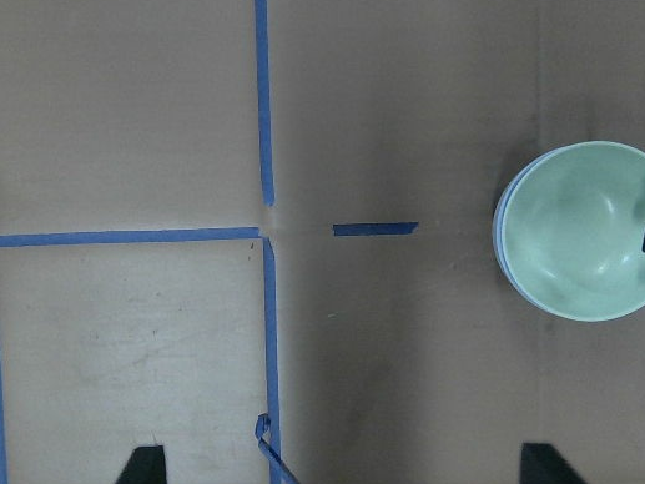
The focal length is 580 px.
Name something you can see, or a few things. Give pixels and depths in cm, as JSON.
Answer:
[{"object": "bowls", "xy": [584, 228], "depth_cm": 48.9}]

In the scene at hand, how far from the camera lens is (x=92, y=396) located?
482 millimetres

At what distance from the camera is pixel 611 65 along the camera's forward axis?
1.624 feet

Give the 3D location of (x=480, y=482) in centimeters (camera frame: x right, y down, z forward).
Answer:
(13.8, 20.9, 50.8)

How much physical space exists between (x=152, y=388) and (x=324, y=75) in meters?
0.300

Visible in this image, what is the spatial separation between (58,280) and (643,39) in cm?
53.0

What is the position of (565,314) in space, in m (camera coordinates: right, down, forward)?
(0.182, 0.055, 0.440)

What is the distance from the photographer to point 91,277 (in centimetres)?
47.7

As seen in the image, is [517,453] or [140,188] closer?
[140,188]

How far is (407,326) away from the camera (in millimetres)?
496

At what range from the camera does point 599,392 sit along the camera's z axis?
51.1 centimetres

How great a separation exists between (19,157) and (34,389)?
7.66 inches

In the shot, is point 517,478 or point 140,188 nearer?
point 140,188

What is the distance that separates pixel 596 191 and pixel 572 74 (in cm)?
10.2

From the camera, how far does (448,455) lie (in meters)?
0.505

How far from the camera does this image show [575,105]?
496 mm

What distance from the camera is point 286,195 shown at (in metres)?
0.483
